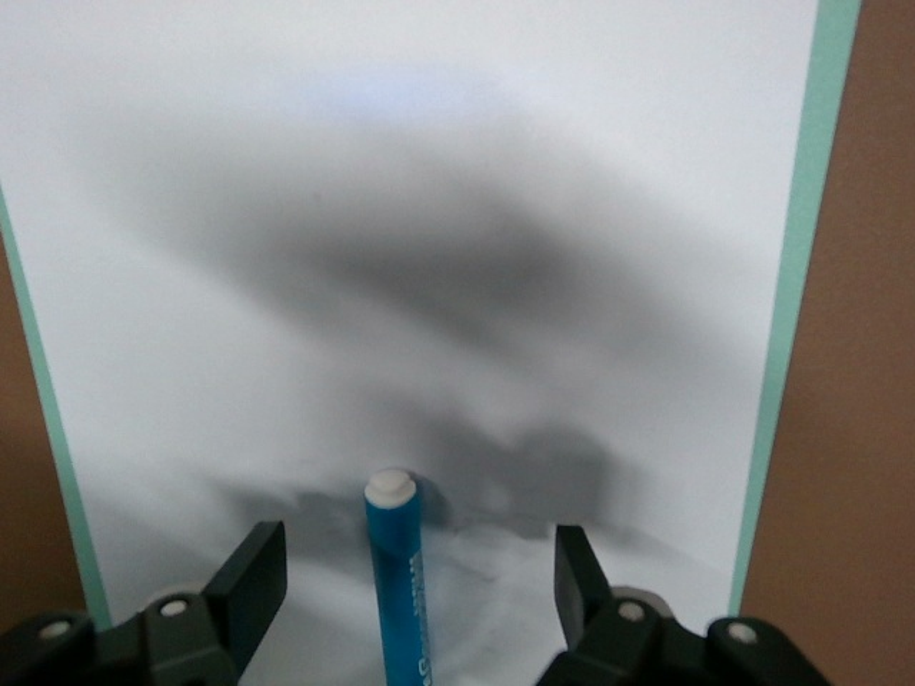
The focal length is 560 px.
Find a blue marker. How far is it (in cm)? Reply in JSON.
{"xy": [392, 499], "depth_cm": 16.3}
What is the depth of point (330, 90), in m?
0.141
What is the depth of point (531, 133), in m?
0.142
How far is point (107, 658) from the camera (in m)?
0.103
